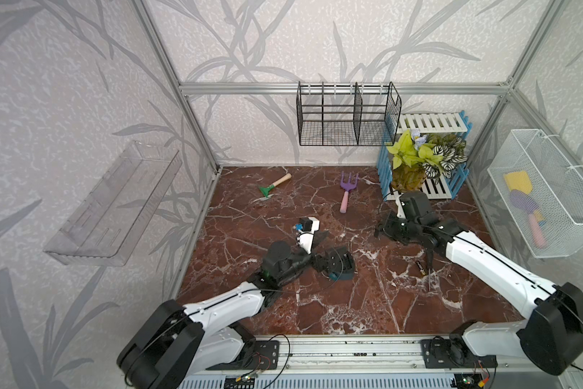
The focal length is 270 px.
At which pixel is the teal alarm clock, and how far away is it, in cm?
(339, 268), 87.4 cm
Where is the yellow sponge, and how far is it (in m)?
(514, 179), 0.872 m
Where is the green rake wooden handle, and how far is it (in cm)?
(266, 190), 114.3 cm
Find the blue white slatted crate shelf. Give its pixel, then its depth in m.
(437, 123), 0.990 m
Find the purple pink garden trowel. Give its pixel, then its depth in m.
(520, 198), 0.894 m
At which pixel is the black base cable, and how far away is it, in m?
(287, 362), 0.737 m
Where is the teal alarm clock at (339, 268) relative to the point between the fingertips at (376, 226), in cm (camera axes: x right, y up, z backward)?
-11.4, -14.5, -4.0
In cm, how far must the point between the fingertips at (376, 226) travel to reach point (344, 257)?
16.0
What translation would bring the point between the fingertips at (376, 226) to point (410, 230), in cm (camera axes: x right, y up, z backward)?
5.9, 1.3, 15.6
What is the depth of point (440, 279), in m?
0.894
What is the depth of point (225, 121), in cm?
108.9
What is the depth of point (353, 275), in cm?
89.4
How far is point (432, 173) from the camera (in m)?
0.882
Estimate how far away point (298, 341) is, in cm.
78.4
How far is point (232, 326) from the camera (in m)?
0.664
